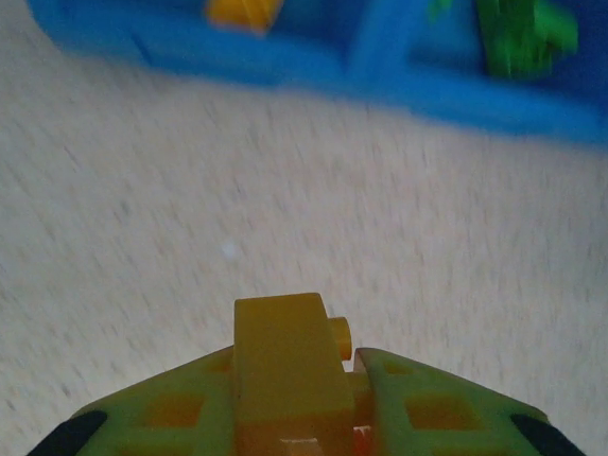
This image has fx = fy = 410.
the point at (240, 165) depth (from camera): 24.6 centimeters
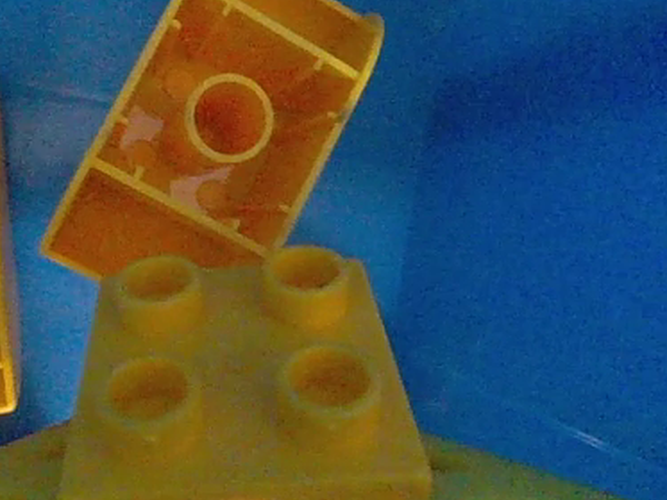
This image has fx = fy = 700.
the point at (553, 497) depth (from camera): 7.4 centimeters
